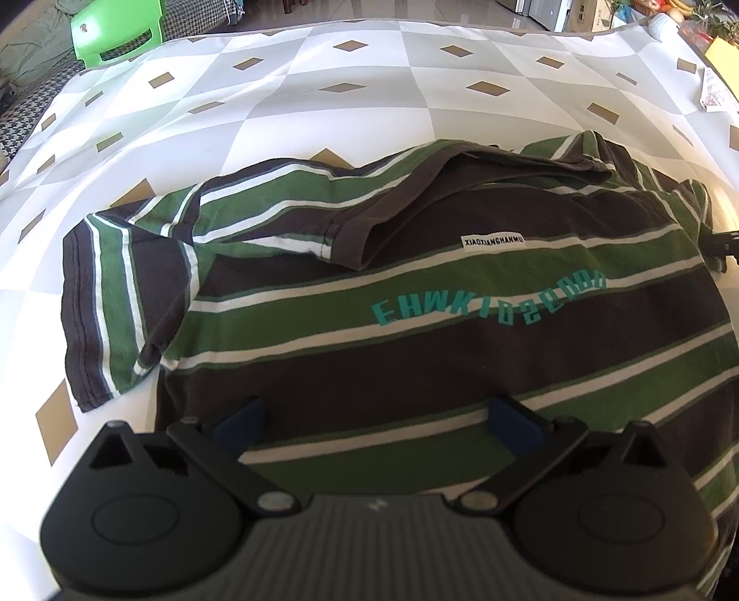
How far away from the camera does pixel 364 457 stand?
0.133 m

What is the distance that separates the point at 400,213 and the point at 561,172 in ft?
0.428

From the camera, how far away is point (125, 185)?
9.38 inches

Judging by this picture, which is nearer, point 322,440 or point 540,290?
point 322,440

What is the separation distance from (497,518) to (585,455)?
42 mm

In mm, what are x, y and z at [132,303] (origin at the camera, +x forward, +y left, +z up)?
(178, 155, 10)

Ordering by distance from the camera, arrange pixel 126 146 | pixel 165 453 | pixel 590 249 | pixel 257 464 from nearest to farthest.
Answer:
pixel 165 453, pixel 257 464, pixel 590 249, pixel 126 146

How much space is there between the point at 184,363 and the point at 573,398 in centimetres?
19.4

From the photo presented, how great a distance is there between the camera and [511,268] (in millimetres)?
174

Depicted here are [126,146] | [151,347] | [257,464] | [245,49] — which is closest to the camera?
[257,464]

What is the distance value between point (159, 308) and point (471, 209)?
0.194m

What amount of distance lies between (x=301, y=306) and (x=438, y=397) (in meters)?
0.080

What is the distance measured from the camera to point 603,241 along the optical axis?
0.186 meters

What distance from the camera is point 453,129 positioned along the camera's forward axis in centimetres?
25.1

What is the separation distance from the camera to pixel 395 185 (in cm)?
18.7

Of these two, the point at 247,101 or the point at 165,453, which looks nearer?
the point at 165,453

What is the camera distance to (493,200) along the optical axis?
0.195m

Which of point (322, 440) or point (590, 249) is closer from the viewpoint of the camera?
point (322, 440)

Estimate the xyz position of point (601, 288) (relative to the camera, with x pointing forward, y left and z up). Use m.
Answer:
(0.170, -0.132, 0.018)

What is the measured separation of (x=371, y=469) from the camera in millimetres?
130

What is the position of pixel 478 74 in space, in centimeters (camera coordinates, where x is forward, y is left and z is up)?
(35.8, -13.6, 32.5)

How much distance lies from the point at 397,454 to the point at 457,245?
0.112 metres

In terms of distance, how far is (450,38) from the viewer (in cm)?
45.1
